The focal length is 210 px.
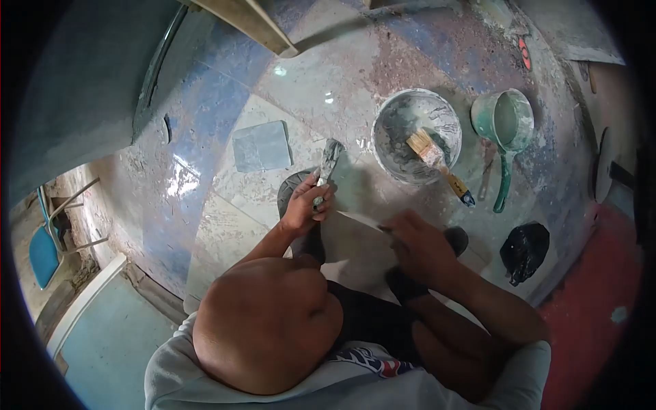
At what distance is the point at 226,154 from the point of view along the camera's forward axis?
49.7 cm

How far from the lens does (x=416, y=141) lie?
42.9 centimetres

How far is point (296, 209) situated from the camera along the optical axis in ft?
1.364

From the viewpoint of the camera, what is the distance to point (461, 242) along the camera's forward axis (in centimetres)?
49.8

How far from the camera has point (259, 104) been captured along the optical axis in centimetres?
44.8

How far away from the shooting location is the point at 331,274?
0.608 meters

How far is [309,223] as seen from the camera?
0.437 meters

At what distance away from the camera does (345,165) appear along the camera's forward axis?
1.588 ft

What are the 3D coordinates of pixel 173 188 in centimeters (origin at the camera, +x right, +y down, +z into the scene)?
(-51.5, -2.3, 55.0)

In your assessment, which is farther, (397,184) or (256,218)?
(256,218)

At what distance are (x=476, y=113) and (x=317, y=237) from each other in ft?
1.608

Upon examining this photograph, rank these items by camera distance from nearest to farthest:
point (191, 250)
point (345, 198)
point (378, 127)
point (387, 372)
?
point (387, 372), point (378, 127), point (345, 198), point (191, 250)

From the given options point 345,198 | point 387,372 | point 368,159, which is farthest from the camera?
point 345,198

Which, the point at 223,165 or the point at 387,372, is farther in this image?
the point at 223,165

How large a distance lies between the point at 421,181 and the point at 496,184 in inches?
10.81

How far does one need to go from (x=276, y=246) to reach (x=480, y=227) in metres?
0.573

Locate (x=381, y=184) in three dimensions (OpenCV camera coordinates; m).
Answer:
(0.123, -0.028, 0.498)

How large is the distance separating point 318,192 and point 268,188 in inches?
6.63

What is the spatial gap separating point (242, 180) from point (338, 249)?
1.087ft

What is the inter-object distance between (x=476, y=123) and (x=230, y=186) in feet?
2.129

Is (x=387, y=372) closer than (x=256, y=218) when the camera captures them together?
Yes

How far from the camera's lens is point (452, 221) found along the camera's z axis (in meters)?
0.512

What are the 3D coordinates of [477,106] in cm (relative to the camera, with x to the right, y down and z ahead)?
(33.7, -20.7, 36.2)
